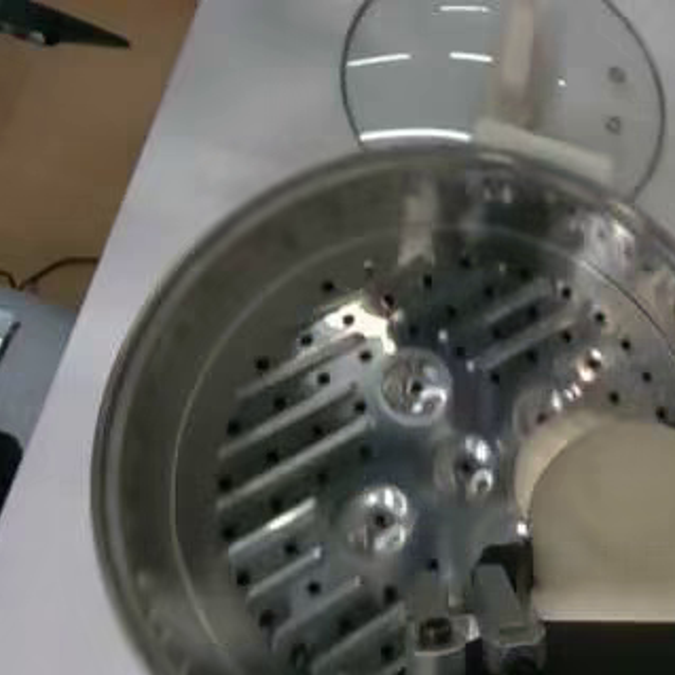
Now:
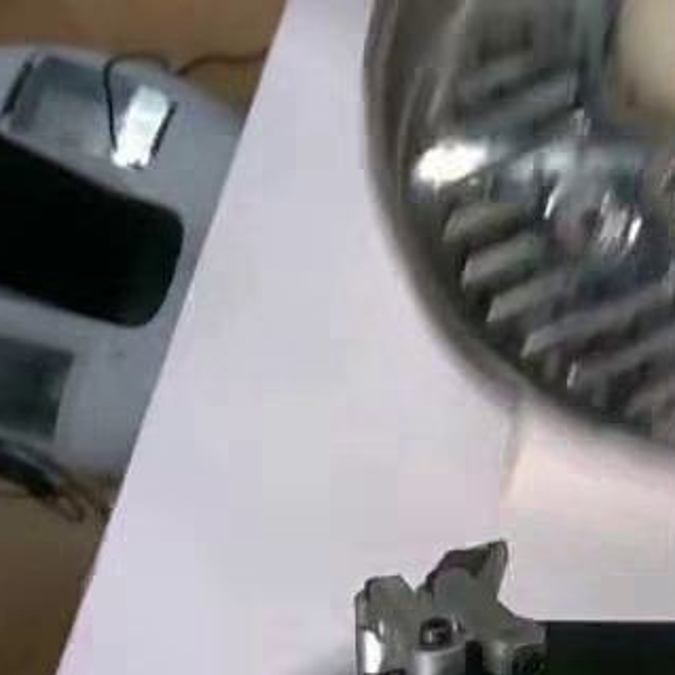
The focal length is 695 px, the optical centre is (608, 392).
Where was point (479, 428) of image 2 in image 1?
out of view
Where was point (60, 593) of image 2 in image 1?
out of view
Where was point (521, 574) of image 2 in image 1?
out of view
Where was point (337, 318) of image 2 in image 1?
hidden
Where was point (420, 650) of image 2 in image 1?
on the gripper
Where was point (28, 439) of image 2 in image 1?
out of view
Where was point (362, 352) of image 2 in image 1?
hidden
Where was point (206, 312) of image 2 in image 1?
out of view
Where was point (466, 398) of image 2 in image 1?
out of view
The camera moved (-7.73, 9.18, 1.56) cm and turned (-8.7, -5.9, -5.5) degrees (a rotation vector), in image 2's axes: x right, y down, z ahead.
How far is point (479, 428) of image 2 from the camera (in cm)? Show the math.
Same point in image 1: out of view, so can't triangulate
Estimated depth ≈ 48.4 cm
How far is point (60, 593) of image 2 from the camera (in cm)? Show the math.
Same point in image 1: out of view, so can't triangulate
Estimated depth ≈ 107.4 cm
